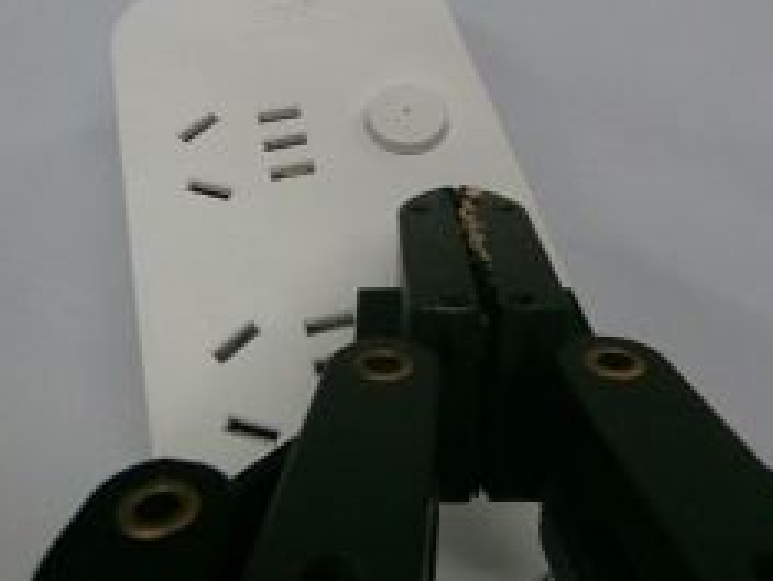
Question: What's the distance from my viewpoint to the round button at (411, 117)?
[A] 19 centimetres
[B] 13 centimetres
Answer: B

